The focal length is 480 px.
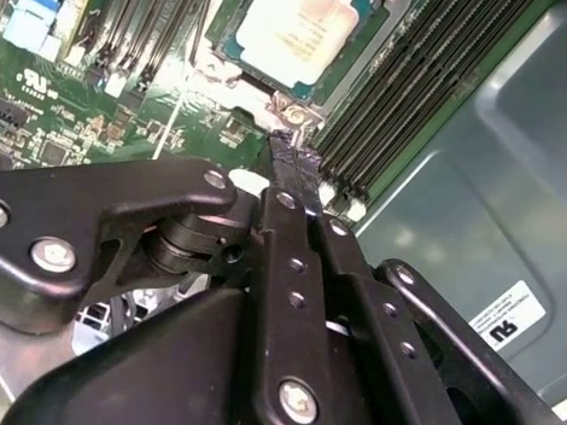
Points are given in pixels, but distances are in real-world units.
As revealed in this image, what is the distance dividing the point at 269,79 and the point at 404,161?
8.5cm

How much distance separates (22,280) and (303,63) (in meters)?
0.177

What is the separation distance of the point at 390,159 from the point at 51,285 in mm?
209

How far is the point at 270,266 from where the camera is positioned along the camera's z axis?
8.9cm

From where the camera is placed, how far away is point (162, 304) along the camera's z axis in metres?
0.317

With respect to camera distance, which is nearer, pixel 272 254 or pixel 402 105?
pixel 272 254

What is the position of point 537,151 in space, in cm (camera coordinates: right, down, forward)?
(9.8, -2.4, 19.1)

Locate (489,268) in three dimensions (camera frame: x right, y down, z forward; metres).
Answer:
(0.076, 0.021, 0.184)

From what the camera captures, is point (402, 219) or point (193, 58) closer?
point (193, 58)

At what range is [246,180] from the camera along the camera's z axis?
0.456 feet

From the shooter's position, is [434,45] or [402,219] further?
[402,219]

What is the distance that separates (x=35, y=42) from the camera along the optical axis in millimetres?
204

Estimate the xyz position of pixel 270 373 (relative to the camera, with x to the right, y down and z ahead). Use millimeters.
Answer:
(-2, 22, 65)

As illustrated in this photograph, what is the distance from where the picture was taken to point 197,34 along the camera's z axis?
0.691 feet

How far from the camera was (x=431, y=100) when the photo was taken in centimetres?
23.5

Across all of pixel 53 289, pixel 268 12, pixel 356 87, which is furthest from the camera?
pixel 356 87

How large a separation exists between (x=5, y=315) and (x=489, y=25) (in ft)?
0.731

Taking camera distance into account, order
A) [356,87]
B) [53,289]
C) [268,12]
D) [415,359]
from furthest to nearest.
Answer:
[356,87], [268,12], [415,359], [53,289]

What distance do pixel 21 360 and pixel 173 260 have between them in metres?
0.046

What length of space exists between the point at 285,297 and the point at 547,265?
11.8 cm

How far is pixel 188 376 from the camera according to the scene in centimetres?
6.6

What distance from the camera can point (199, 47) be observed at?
214 mm

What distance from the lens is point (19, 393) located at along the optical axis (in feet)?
0.200
